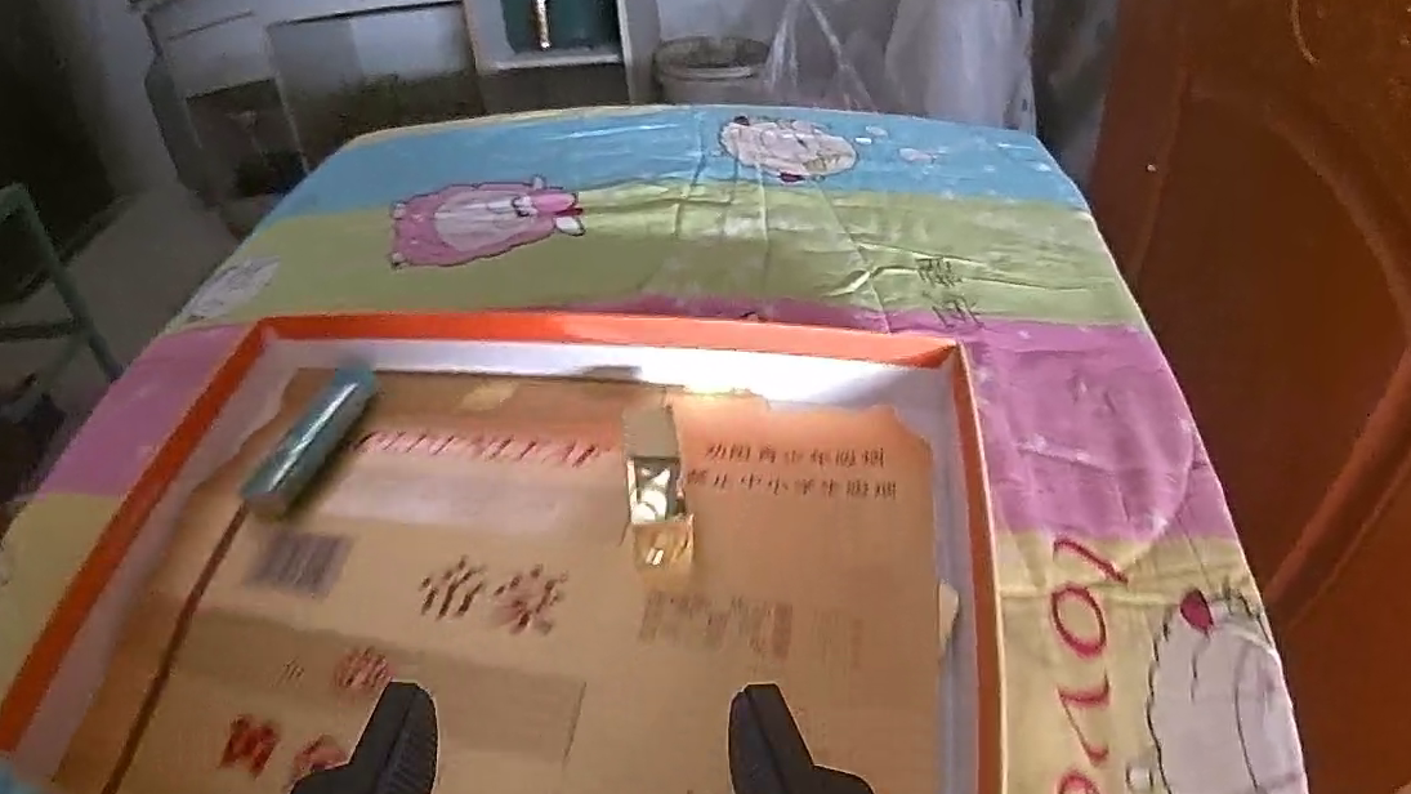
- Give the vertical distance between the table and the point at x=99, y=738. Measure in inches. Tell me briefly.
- It's 0.0 in up.
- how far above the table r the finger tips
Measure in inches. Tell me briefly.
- The tips are 3.5 in up.
